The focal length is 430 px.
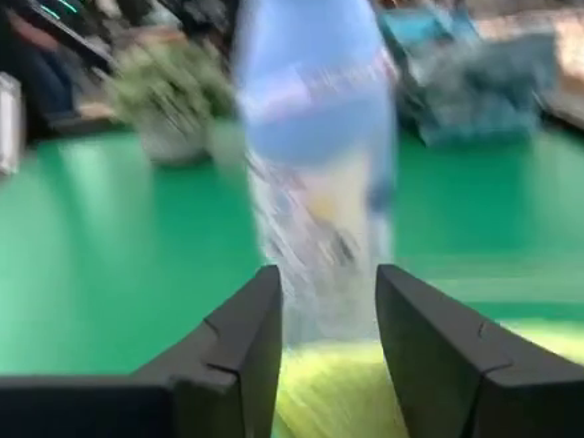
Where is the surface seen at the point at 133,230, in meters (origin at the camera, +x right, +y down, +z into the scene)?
(-0.155, 0.012, 0.418)

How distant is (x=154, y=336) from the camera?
0.294 meters

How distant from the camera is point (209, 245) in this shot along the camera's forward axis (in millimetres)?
385

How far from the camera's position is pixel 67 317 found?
0.320m

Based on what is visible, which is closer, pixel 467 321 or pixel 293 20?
pixel 467 321

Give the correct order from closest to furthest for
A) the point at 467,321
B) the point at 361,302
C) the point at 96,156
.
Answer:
the point at 467,321 → the point at 361,302 → the point at 96,156

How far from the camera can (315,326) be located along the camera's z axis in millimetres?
197

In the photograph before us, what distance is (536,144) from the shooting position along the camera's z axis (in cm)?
50.6

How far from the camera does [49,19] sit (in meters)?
0.625

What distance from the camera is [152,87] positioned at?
1.561 feet

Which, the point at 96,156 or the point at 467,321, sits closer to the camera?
the point at 467,321

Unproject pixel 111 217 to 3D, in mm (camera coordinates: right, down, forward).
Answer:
(-189, -1, 448)

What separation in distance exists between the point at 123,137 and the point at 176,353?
2.206ft

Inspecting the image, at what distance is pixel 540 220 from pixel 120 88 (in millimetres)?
448

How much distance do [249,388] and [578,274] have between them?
1.049 ft

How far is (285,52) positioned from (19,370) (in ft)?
0.899

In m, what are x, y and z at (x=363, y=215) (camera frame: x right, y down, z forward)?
(0.027, -0.002, 0.166)

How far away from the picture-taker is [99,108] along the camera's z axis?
2.463 ft

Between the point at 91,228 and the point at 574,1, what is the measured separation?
5.124 metres

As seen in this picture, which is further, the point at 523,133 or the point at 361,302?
the point at 523,133

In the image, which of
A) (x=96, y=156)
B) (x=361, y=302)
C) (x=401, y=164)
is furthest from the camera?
(x=96, y=156)

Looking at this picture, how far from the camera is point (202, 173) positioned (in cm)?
52.4

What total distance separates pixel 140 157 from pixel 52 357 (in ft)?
1.164
